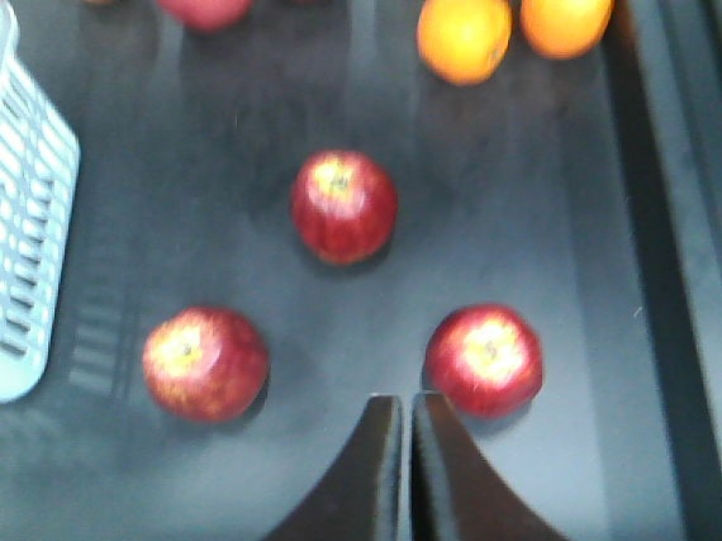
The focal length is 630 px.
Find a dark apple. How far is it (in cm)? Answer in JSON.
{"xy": [207, 357], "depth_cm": 37.0}
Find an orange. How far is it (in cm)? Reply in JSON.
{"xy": [462, 34], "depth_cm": 48.3}
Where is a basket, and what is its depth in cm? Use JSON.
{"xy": [38, 145], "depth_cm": 44.1}
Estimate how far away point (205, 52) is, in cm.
55.0
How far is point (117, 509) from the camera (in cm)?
40.9
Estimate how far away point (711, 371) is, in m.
0.365
